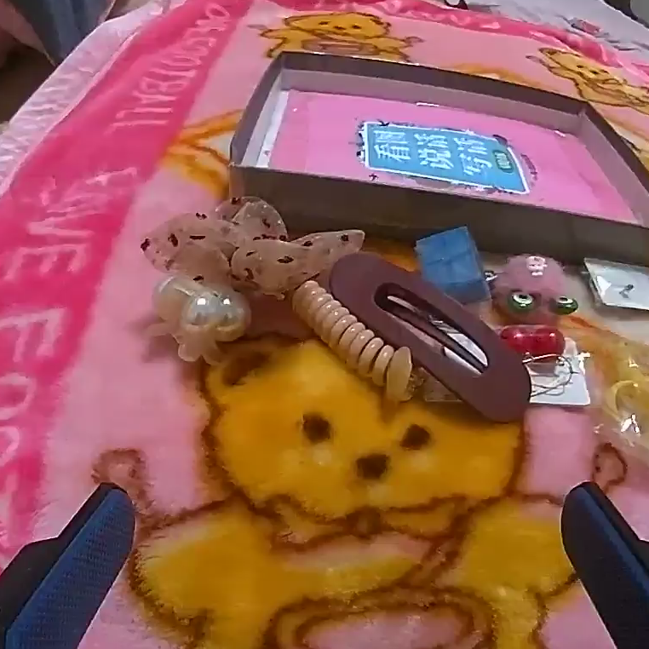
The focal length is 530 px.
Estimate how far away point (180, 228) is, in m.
0.213
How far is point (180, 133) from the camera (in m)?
0.372
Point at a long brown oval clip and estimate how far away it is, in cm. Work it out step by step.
Location: (399, 306)
Opposite edges: (340, 259), (528, 403)
Apparent size = sqrt((528 - 340)^2 + (403 - 259)^2) = 237 px
Actual size: about 11.0 cm
Depth = focal length * actual size / apparent size = 530 * 11.0 / 237 = 24.6 cm
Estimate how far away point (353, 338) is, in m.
0.226
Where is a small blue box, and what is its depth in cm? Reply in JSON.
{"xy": [446, 255], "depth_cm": 25.9}
